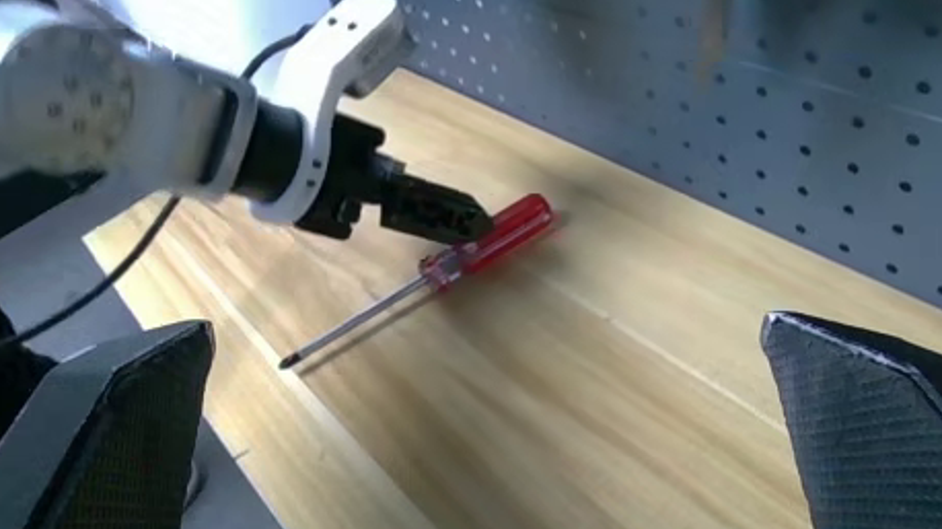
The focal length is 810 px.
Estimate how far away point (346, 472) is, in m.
0.39
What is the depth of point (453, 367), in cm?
42.1
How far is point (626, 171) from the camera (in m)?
0.50
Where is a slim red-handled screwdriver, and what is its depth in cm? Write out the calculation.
Location: (529, 219)
Opposite edges: (281, 366), (547, 206)
Size in the image = √((547 - 281)² + (366 - 206)²) = 310 px
Real size ≈ 17.9 cm
Depth = focal length · real size / size in the image = 810 · 17.9 / 310 = 46.8 cm
